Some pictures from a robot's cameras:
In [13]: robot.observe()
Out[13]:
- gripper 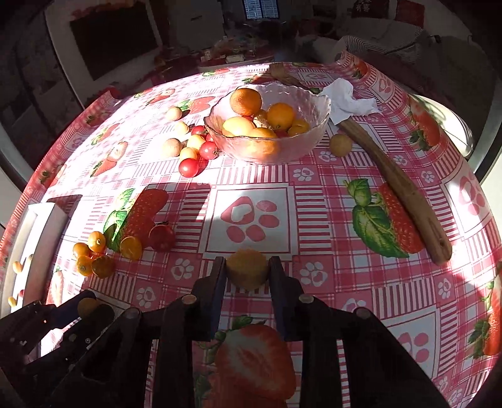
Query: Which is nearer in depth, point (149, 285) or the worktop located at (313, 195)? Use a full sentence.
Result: Between point (149, 285) and the worktop located at (313, 195), the one closer to the camera is point (149, 285).
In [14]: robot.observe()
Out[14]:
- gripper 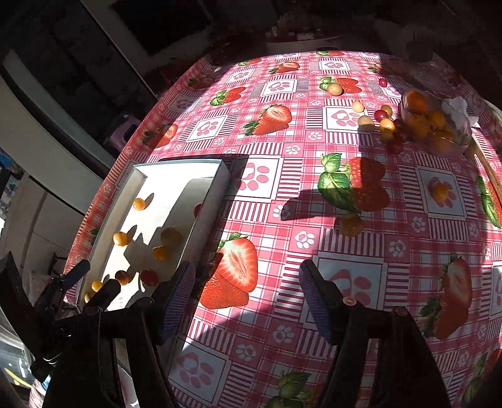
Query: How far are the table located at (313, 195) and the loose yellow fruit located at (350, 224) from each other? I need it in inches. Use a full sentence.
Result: The loose yellow fruit located at (350, 224) lies at a distance from the table located at (313, 195) of about 2.1 in.
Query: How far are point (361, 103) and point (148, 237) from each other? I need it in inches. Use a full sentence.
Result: Measured point to point, point (361, 103) and point (148, 237) are 14.9 in apart.
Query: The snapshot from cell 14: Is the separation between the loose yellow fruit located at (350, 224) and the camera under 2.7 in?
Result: No.
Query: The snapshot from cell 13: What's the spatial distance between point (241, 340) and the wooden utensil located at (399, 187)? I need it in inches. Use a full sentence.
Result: The distance of point (241, 340) from the wooden utensil located at (399, 187) is about 7.3 in.
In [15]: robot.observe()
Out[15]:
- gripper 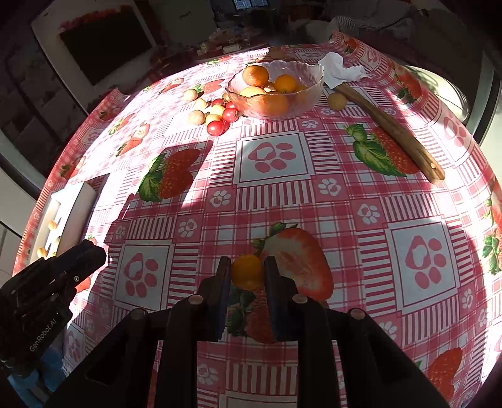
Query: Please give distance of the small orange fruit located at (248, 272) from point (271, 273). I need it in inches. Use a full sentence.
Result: Between the small orange fruit located at (248, 272) and point (271, 273), the distance is 0.9 in.
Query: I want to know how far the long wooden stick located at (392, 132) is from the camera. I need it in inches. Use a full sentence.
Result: From where the picture was taken, the long wooden stick located at (392, 132) is about 6.1 in away.
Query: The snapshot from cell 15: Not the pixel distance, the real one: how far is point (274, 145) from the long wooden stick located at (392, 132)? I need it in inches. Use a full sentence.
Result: Point (274, 145) and the long wooden stick located at (392, 132) are 5.6 in apart.
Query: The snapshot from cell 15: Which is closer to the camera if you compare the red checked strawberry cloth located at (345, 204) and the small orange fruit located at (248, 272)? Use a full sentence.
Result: When the red checked strawberry cloth located at (345, 204) and the small orange fruit located at (248, 272) are compared by distance to the camera, the closer is the small orange fruit.
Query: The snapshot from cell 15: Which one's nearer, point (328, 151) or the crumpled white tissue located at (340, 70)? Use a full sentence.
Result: Measured from the camera, the closer of point (328, 151) and the crumpled white tissue located at (340, 70) is point (328, 151).
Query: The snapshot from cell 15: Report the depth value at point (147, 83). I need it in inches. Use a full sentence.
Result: The camera is separated from point (147, 83) by 86.1 in.
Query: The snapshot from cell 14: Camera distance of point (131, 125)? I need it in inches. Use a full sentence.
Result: Relative to the camera, point (131, 125) sits at a depth of 45.4 in.
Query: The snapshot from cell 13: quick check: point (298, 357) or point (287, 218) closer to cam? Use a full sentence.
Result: Comparing point (298, 357) and point (287, 218), the smaller distance from the camera belongs to point (298, 357).
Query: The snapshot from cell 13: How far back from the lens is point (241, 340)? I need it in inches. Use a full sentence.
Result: The estimated depth of point (241, 340) from the camera is 4.2 in.
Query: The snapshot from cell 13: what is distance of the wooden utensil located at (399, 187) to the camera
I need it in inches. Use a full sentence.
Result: Relative to the camera, the wooden utensil located at (399, 187) sits at a depth of 5.5 in.
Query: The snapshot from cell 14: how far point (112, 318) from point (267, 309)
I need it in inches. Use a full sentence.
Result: A straight line from point (112, 318) to point (267, 309) would be 5.4 in long.
